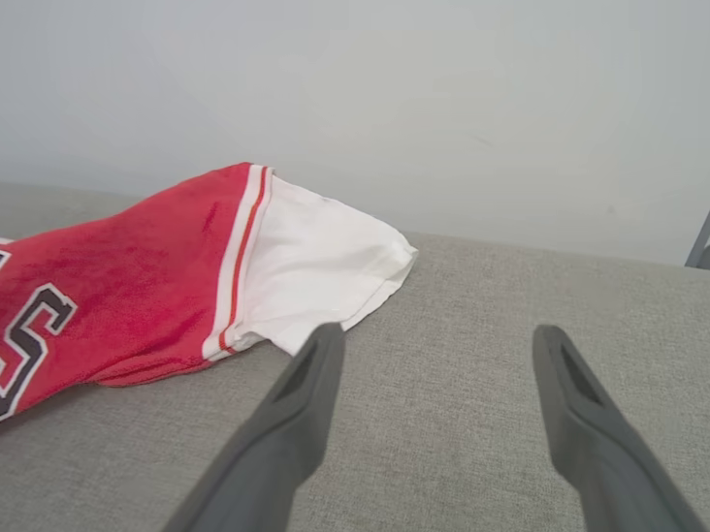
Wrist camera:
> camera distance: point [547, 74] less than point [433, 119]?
Yes
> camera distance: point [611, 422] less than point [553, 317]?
Yes
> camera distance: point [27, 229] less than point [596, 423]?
No
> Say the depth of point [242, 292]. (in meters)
0.321 metres
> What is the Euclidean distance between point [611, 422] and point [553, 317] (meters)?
0.244 metres
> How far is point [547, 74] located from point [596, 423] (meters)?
0.428 metres
